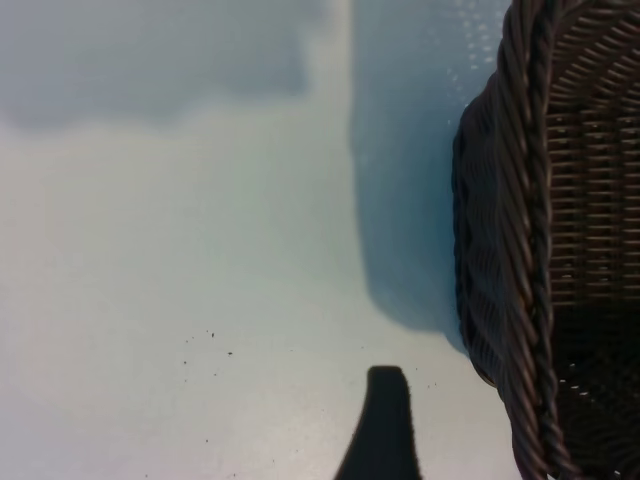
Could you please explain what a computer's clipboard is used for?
It temporarily holds copied or cut content so that it can be pasted elsewhere.
Give me the range from the camera to the point @ <510, 251>. Roughly is fine.
19 centimetres
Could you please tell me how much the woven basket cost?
I'm sorry, but the photo can't show what the basket cost.
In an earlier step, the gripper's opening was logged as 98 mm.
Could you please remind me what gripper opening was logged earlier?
The gripper opening was logged as 98 mm.
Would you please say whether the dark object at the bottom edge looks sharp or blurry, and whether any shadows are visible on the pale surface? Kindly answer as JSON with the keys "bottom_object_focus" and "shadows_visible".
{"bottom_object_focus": "blurry", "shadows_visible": true}
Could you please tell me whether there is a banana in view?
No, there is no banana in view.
What distance separates pixel <339, 261> from the camera? Roughly is fine.
29 centimetres
